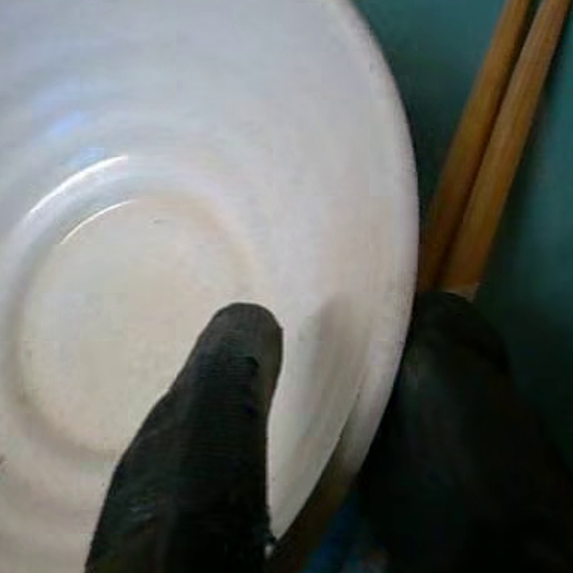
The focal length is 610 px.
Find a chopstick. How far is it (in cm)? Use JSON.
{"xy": [459, 264], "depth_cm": 11.7}
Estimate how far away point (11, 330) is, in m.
0.160
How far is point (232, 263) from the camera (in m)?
0.141
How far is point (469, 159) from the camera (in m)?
0.127
